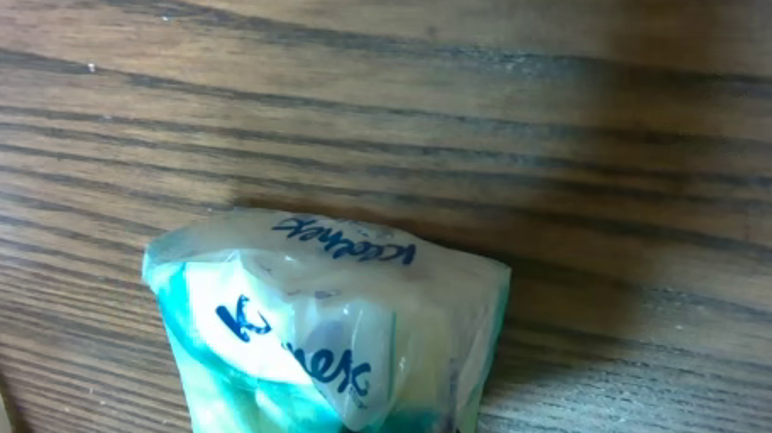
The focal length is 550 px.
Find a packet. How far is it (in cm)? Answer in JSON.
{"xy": [334, 315], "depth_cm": 7.8}
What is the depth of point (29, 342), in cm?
13.7
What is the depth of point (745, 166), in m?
0.072
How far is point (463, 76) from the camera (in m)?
0.078
